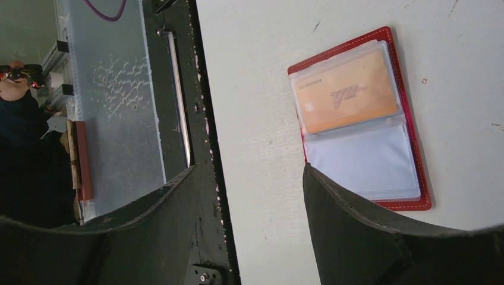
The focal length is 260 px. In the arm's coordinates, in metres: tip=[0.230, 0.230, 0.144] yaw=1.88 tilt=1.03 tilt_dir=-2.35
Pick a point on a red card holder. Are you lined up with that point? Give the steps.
Red card holder: pixel (382, 34)
Spot straight below the gripper: (330, 156)
Offset right in the image ≈ 0.045 m
Offset up in the image ≈ 0.109 m
Image right, in the arm's axes = (cos(yaw), sin(yaw)) = (cos(1.88), sin(1.88)) = (-0.304, 0.953)
Image up, in the arm's axes = (-sin(yaw), cos(yaw)) = (-0.953, -0.304)
Move = offset right × image right + offset up × image up = 0.045 × (-0.304, 0.953) + 0.109 × (-0.953, -0.304) = (-0.118, 0.010) m
Target = tip + move = (0.230, 0.230) + (-0.118, 0.010) = (0.112, 0.240) m
Length of the move = √((-0.118)² + 0.010²) = 0.118 m
Lined up (within 0.02 m)? 0.118 ≥ 0.02, so no
